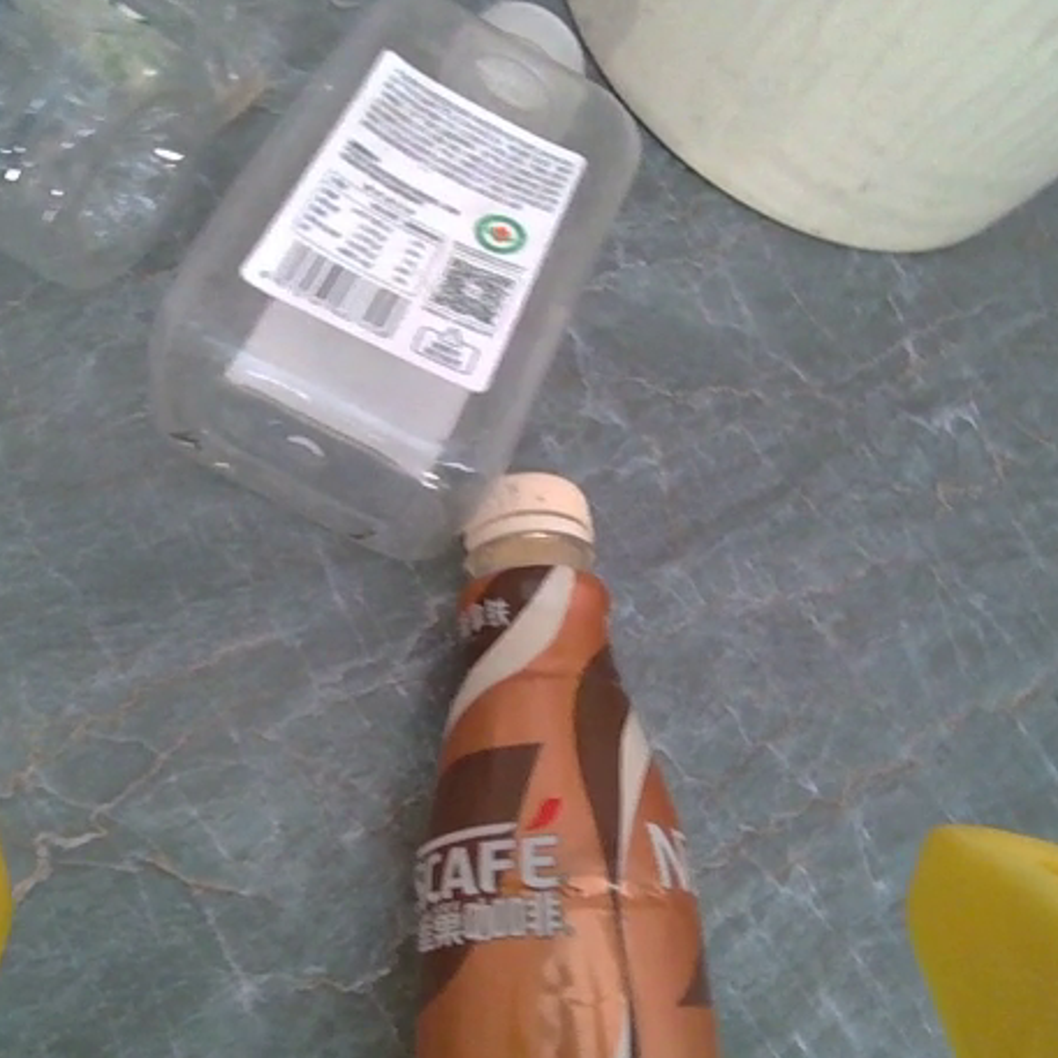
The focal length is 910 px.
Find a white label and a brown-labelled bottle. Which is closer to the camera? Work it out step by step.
White label: at (413, 237), depth ≈ 21.8 cm
Brown-labelled bottle: at (561, 922), depth ≈ 16.4 cm
Depths: 16.4 < 21.8
Closer: brown-labelled bottle
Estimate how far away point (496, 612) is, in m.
0.210
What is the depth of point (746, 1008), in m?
0.225
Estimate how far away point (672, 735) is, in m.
0.247
